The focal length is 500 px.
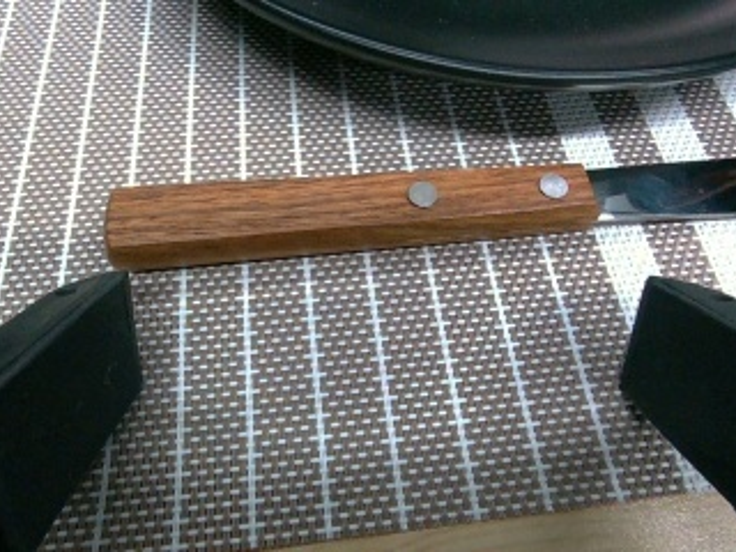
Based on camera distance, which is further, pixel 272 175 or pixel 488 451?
pixel 272 175

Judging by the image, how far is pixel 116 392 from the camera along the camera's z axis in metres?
0.073

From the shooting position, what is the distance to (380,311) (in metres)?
0.100

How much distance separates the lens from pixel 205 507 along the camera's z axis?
8.3 centimetres

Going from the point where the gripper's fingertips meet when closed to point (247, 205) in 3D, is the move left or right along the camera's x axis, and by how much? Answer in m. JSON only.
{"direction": "left", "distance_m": 0.026}

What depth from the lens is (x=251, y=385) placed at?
0.303ft

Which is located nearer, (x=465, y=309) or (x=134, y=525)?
(x=134, y=525)

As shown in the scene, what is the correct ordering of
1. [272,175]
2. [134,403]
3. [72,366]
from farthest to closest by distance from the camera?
[272,175]
[134,403]
[72,366]

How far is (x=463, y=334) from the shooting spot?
0.100m

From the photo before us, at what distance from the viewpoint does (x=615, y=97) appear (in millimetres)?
129

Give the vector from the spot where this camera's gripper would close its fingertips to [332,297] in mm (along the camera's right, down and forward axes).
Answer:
(-10, -2, -12)

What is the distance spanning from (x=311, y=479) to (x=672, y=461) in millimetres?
65

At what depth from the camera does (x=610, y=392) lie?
0.319 feet

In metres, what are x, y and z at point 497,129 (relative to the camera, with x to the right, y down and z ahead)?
(0.031, -0.035, 0.122)

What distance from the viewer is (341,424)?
9.1 cm

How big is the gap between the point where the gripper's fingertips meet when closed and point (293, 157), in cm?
3.9

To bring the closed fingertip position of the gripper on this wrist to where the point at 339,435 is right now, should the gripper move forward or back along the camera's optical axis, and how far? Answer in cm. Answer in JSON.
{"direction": "back", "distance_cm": 2.3}

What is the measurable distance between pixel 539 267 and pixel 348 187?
0.143 feet

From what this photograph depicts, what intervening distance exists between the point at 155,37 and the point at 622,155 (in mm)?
122

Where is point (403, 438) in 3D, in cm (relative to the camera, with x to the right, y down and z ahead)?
(0.6, 2.9, 9.1)

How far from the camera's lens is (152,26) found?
0.130m

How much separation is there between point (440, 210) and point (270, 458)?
57 millimetres

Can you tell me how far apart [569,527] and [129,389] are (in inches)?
3.11

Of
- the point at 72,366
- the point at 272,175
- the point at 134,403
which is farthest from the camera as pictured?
the point at 272,175

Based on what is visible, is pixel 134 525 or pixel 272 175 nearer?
pixel 134 525

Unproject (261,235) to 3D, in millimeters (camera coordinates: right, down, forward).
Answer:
(-21, -8, 95)

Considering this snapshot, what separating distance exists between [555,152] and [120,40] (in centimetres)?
11.5
